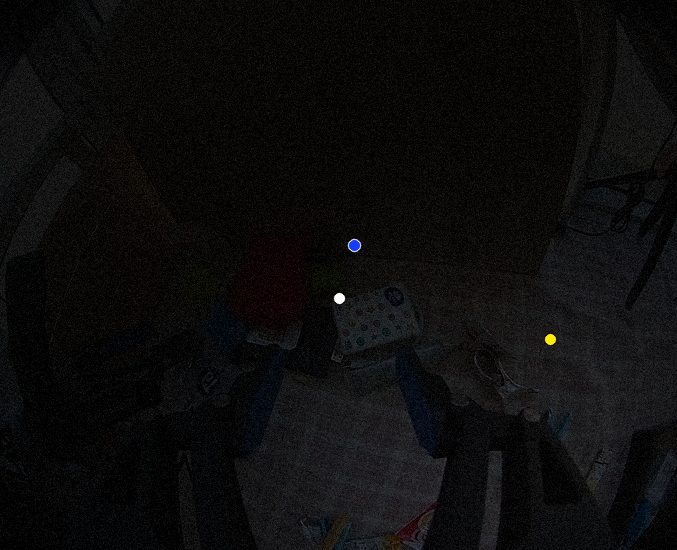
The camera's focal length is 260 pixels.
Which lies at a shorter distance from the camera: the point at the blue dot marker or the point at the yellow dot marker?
That would be the point at the yellow dot marker.
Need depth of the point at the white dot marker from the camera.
Roughly 31.9 cm.
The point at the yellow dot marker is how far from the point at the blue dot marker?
I'd say 27.1 cm.
